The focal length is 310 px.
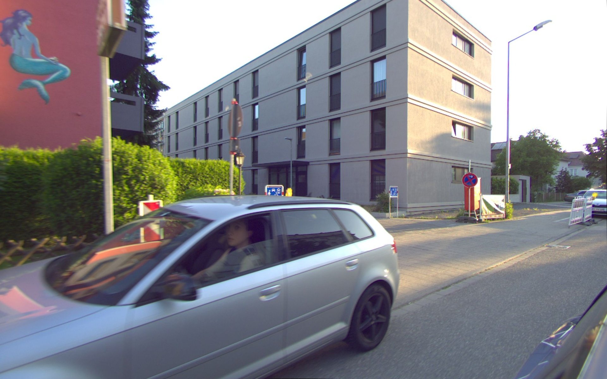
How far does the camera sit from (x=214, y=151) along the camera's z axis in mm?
34774

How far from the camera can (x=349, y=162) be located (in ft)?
65.7

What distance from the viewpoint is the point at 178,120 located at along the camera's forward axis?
143 feet

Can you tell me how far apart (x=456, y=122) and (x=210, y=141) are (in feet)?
81.4

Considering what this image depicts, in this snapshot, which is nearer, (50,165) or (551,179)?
(50,165)

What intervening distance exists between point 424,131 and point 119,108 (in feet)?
49.8

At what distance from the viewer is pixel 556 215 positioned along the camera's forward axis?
15840mm

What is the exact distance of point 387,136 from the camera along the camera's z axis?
17.9 metres

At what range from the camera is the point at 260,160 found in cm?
2780

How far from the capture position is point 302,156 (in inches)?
933

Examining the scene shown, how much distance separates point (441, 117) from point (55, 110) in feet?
61.8

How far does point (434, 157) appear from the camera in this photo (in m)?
18.6

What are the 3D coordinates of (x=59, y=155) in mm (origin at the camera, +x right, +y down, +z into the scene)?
(-4436, -541, 5801)

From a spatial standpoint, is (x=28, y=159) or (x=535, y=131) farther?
(x=535, y=131)

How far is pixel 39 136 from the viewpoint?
9453 mm

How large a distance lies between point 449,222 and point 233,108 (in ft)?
34.0

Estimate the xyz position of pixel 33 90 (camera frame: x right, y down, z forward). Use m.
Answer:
(-7.95, -2.74, 9.36)

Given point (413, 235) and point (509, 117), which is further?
point (509, 117)

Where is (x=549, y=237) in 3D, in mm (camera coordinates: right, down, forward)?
(7473, 1484, 9370)

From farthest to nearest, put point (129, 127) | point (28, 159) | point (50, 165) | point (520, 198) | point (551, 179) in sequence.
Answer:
point (551, 179)
point (520, 198)
point (129, 127)
point (28, 159)
point (50, 165)

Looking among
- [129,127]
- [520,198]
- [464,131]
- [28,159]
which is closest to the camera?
[28,159]

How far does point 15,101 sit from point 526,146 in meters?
48.2

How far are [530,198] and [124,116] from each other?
35505 mm
